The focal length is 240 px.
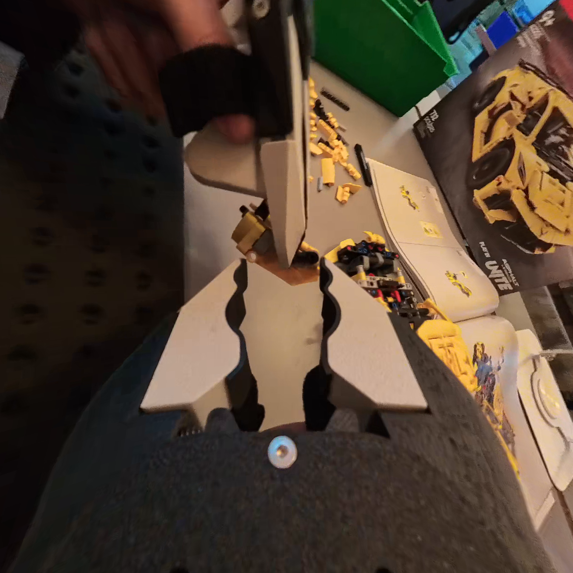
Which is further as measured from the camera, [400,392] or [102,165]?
[102,165]

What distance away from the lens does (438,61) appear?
1.284ft

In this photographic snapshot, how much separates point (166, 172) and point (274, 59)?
0.427ft

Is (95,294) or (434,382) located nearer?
(434,382)

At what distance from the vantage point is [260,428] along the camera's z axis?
175mm

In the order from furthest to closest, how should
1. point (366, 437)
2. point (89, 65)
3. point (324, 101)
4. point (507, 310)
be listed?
1. point (507, 310)
2. point (324, 101)
3. point (89, 65)
4. point (366, 437)

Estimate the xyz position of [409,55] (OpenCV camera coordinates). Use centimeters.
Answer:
(19.5, -36.8, 38.3)

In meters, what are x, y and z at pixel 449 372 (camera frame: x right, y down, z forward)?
(0.047, 0.025, 0.070)

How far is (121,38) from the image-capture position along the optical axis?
11.3cm

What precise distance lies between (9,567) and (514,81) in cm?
69.8

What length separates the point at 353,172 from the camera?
0.333 meters

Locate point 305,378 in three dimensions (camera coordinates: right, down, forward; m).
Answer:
(0.016, 0.078, 0.206)

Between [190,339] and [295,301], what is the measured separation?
151 mm

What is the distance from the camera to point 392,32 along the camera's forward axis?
0.353 metres

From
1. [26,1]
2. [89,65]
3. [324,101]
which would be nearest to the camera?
[26,1]

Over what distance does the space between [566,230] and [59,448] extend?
593 mm

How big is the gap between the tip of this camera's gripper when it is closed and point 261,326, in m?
0.071

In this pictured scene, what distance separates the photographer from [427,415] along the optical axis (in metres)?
0.060

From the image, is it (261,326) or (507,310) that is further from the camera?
(507,310)

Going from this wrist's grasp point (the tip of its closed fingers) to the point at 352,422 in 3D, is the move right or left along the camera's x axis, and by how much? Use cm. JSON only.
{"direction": "right", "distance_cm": 1.7}

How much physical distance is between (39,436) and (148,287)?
0.083 m

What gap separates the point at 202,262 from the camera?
192mm

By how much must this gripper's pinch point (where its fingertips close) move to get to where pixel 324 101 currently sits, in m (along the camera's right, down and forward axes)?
(0.058, -0.265, 0.213)

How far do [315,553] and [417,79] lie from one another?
1.959 feet

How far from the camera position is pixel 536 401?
38.8cm

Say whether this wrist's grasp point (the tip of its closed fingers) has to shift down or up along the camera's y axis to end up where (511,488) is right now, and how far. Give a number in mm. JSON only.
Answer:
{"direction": "down", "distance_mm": 55}

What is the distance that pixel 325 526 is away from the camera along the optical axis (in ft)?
0.132
